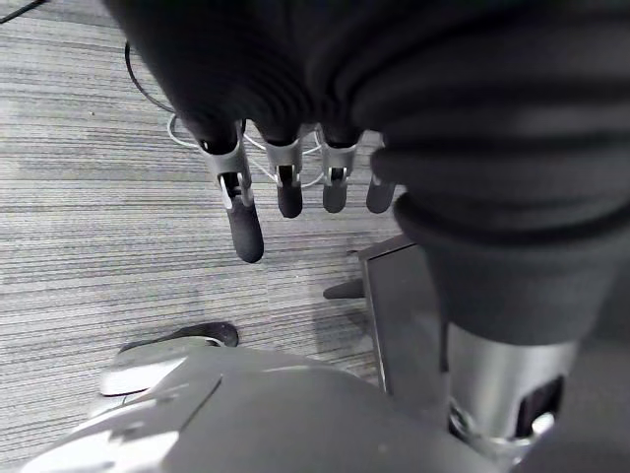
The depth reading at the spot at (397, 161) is 62 mm.
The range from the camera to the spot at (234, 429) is 102 mm.
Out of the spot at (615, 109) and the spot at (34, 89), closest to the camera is the spot at (615, 109).
